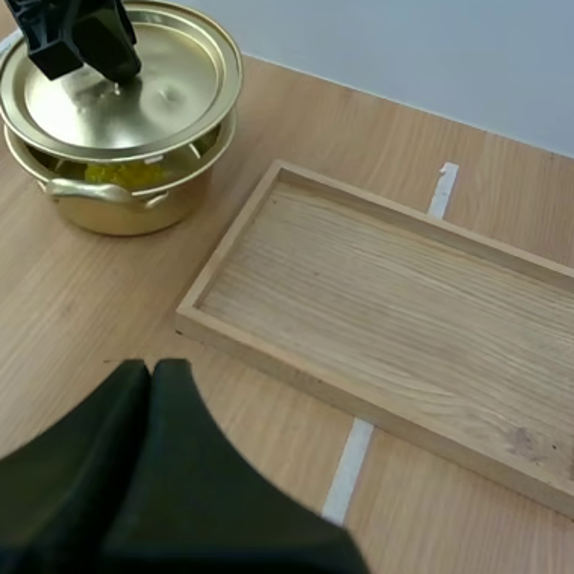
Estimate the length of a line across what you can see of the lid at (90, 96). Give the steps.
Real size ≈ 16.5 cm
Endpoints: (9, 127), (233, 43)
Size in the image = √((233 − 9)² + (127 − 43)²) = 239 px
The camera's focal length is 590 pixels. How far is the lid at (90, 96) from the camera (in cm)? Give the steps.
Depth = focal length × real size ÷ size in the image = 590 × 16.5 ÷ 239 = 40.7 cm
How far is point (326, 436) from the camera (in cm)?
35.0
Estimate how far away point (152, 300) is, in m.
0.41
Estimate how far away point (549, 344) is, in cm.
38.5
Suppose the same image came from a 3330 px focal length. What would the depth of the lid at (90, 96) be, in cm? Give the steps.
Depth = focal length × real size ÷ size in the image = 3330 × 16.5 ÷ 239 = 229.9 cm
